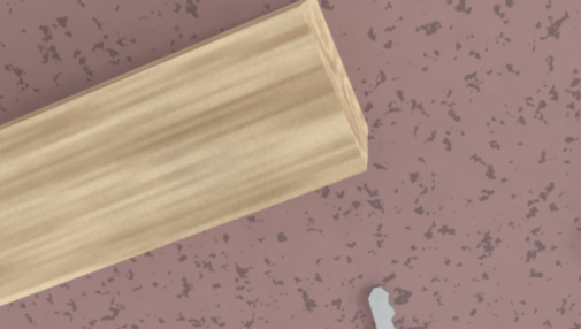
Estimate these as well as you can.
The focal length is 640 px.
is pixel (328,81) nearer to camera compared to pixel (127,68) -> yes
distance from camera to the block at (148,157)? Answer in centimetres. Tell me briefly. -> Relative to the camera, the block at (148,157) sits at a depth of 15.0 cm.
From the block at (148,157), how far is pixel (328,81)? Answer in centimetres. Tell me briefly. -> Between the block at (148,157) and pixel (328,81), the distance is 4.5 cm.
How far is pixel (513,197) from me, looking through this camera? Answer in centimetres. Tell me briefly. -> The depth of pixel (513,197) is 18.1 cm.
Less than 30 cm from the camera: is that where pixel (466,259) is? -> yes
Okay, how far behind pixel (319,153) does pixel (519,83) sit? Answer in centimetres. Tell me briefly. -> The range offset of pixel (519,83) beyond pixel (319,153) is 2.6 cm.
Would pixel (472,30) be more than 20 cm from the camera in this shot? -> no
